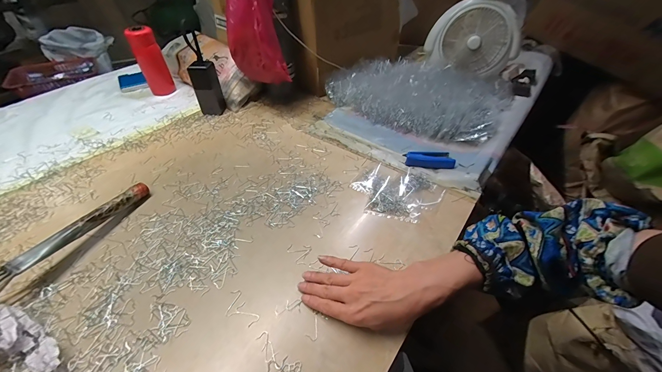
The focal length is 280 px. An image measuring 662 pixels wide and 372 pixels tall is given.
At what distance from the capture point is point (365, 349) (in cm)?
33.8

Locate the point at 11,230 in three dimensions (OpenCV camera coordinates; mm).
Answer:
(-540, 76, 473)

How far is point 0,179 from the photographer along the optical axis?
0.562m

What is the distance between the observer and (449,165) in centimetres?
58.5

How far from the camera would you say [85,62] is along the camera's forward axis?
1.834 meters

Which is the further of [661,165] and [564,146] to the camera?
[564,146]

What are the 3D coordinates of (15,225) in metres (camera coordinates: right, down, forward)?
(-0.542, 0.069, 0.482)

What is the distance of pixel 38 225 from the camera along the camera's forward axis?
484mm

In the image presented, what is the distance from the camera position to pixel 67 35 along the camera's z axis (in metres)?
1.798

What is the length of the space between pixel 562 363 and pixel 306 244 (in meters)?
0.706

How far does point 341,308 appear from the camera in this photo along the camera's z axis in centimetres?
34.1

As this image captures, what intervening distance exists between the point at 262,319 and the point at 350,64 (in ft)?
2.440

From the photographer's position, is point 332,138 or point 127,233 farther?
point 332,138

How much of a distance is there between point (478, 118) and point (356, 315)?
536 mm

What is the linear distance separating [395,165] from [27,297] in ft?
2.058

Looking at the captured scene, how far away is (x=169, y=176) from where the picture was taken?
0.573m

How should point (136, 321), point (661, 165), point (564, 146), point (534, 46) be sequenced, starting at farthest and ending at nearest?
point (564, 146)
point (534, 46)
point (661, 165)
point (136, 321)

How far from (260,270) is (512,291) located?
33.2 centimetres

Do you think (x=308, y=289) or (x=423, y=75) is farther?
(x=423, y=75)

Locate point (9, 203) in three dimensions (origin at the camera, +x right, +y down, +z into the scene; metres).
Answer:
(-0.595, 0.033, 0.518)

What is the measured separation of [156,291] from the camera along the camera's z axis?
396 mm

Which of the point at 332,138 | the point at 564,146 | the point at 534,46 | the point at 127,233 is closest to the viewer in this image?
the point at 127,233

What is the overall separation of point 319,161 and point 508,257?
392 millimetres
